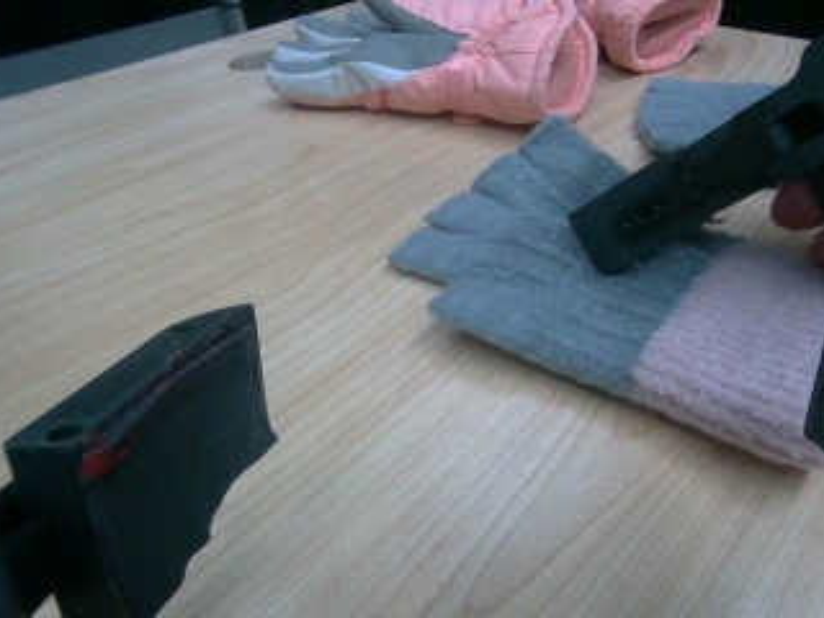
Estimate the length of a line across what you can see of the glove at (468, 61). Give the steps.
True size ≈ 19.4 cm
Opposite edges: (271, 61), (596, 61)
Apparent size = 596 − 271 = 325 px
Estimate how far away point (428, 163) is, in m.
0.276
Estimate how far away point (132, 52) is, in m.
1.105
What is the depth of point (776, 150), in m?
0.126
